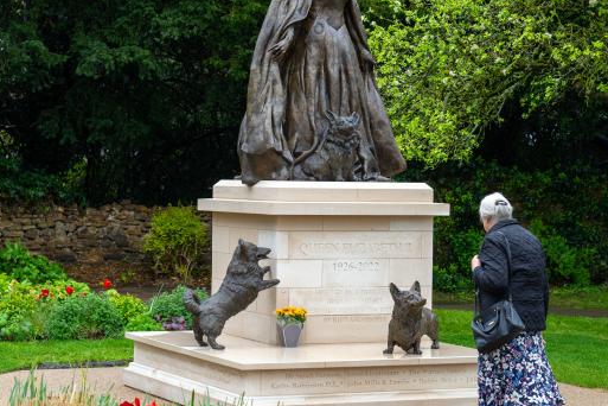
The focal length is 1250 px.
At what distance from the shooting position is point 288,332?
396 inches

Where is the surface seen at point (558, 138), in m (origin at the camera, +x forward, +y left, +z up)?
(25.35, -5.20, 1.32)

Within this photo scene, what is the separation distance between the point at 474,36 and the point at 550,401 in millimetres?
9174

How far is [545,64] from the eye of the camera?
16173mm

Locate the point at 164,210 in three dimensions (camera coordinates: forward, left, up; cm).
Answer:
(2393, 268, -15)

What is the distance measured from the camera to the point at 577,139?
25.3m

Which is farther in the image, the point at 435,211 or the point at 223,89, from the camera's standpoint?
the point at 223,89

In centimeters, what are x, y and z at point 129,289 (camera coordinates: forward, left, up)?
(2159, 301, -149)

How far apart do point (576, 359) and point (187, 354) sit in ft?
17.0

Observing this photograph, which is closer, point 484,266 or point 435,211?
point 484,266

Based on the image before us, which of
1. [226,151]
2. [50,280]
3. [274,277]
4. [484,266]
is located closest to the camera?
[484,266]

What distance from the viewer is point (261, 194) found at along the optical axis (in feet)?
34.8

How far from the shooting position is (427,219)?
10822mm

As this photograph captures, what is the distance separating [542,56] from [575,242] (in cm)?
845

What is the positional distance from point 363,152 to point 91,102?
43.7 feet

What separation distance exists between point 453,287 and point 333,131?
11612mm

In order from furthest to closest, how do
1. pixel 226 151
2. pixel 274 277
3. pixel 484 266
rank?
pixel 226 151 → pixel 274 277 → pixel 484 266

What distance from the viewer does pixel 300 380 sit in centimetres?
926

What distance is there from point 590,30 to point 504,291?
8.46 meters

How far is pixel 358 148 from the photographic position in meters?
11.1

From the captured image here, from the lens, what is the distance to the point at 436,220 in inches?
883

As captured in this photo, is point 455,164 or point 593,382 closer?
point 593,382

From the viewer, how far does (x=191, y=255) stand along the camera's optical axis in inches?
902
